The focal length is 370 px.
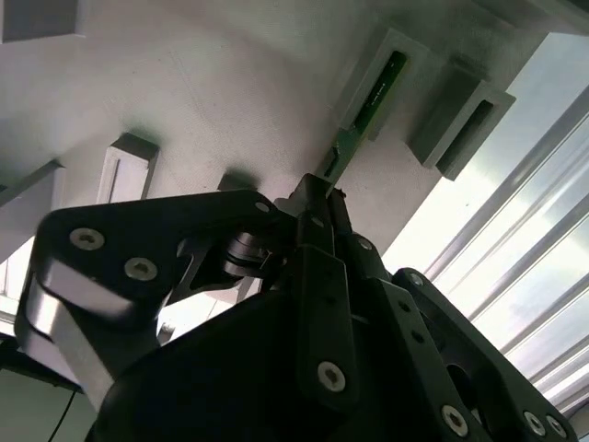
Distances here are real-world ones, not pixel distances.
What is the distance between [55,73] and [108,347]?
5.00 inches

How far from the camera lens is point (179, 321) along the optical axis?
0.754ft

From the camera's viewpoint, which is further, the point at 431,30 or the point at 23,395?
the point at 23,395

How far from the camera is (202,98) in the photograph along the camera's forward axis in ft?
0.482

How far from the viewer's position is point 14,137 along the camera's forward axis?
0.159 metres

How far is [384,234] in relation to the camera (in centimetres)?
18.0

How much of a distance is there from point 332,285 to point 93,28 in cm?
12.9

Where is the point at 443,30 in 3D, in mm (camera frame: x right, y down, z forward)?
(55, -69, 132)

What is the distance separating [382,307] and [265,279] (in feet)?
0.130

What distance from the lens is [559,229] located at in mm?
183

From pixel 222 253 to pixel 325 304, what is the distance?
0.043 m

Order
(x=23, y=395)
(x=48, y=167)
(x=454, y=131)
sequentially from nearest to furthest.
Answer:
(x=454, y=131) < (x=48, y=167) < (x=23, y=395)

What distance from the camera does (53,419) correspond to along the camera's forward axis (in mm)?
1513

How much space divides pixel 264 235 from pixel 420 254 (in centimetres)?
11.3

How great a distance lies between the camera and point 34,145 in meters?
0.161

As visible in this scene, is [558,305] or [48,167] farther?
[558,305]

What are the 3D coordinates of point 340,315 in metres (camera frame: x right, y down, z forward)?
(0.010, 0.022, 0.081)

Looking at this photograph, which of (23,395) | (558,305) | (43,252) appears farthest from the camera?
(23,395)

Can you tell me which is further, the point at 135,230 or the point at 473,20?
the point at 473,20

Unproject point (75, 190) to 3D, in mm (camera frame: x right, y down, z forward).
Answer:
(-103, -13, 171)

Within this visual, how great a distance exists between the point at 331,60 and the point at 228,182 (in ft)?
0.223

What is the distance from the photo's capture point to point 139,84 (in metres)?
0.144

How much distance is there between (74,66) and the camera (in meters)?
0.142
